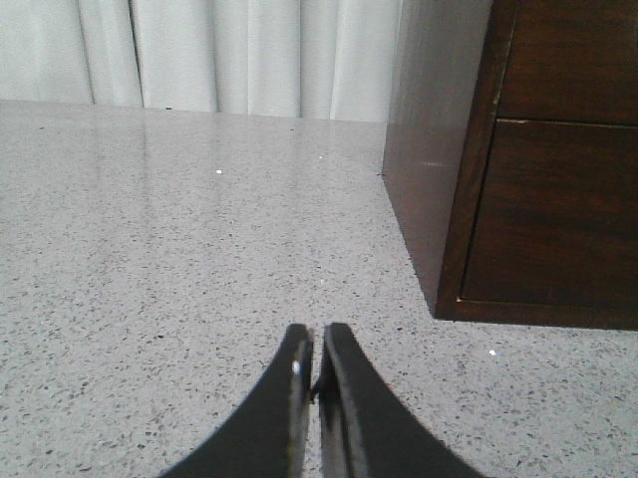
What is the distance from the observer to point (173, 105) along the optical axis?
2.370 feet

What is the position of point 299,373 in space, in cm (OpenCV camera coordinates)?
(-0.4, 2.8, 8.8)

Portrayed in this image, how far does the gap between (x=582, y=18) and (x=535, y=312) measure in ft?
0.497

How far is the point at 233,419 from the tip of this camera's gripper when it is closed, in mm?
44

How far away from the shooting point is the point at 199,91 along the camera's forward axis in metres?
0.712

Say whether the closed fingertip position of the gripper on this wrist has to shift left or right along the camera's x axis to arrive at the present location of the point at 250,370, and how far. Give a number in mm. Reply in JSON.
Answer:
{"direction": "left", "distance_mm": 32}

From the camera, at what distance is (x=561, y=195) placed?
246 millimetres

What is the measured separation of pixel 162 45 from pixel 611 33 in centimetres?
60.1

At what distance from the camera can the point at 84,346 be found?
0.243 m

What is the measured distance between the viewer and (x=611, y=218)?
25.1 cm

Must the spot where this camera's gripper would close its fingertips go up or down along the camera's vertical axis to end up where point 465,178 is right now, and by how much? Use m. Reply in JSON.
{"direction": "up", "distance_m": 0.053}

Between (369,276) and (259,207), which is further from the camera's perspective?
(259,207)

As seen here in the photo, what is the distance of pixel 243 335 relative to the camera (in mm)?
258

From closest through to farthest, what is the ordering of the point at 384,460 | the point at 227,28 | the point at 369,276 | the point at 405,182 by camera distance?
1. the point at 384,460
2. the point at 369,276
3. the point at 405,182
4. the point at 227,28

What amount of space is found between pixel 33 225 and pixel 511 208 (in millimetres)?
324

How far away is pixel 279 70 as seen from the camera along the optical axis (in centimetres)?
69.9

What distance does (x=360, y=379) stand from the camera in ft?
0.283

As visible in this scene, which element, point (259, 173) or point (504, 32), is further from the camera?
point (259, 173)

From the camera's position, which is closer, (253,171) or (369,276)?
(369,276)

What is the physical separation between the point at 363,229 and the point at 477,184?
5.94 inches

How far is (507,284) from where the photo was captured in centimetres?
26.8

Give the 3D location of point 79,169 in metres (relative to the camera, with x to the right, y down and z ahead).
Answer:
(-0.229, -0.047, 0.472)

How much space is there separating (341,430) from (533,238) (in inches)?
8.30

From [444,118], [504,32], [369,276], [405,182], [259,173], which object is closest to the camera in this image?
[504,32]

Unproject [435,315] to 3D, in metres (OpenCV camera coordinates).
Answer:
(0.066, 0.055, 0.280)

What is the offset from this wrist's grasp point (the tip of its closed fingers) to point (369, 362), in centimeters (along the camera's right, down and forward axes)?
(1.0, -0.6, -2.3)

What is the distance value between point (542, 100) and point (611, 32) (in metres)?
0.038
